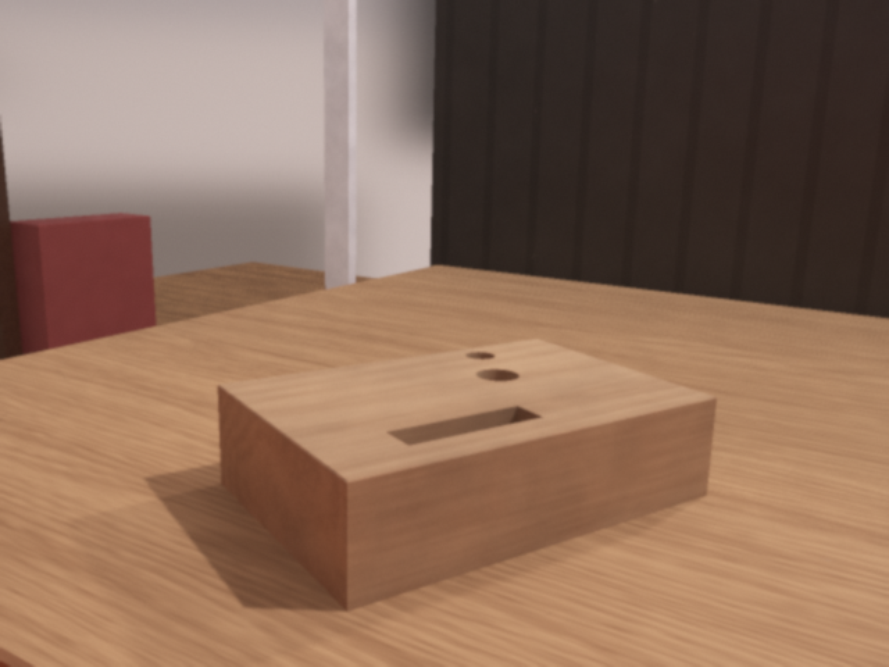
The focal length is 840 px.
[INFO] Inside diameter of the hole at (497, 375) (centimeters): 2 centimeters
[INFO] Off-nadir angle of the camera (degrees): 77 degrees
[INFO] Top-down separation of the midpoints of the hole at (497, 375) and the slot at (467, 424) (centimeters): 7 centimeters
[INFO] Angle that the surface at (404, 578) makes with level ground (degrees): 90 degrees
